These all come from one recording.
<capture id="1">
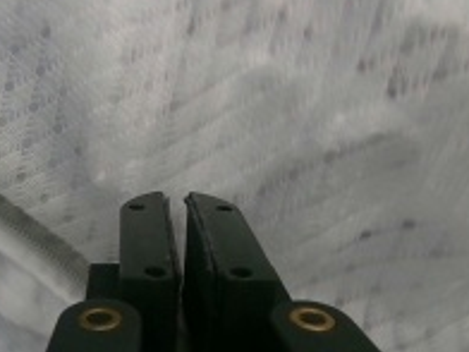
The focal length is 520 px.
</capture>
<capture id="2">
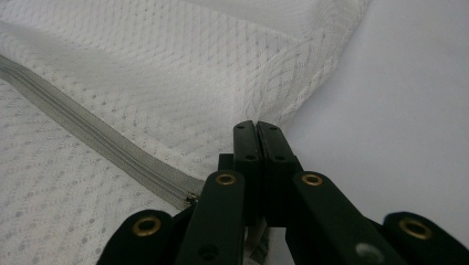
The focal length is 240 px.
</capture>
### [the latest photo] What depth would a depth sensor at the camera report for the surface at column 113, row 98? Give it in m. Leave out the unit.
0.153

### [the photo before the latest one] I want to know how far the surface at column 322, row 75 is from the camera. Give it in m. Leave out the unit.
0.145

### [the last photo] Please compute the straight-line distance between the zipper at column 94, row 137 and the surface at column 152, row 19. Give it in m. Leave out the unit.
0.105

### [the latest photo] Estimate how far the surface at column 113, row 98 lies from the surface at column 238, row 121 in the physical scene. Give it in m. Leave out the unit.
0.084

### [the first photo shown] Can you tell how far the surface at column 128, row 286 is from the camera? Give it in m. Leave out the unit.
0.076

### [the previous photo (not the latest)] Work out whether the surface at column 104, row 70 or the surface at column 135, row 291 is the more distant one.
surface at column 104, row 70

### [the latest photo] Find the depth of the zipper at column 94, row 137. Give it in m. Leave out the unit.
0.141

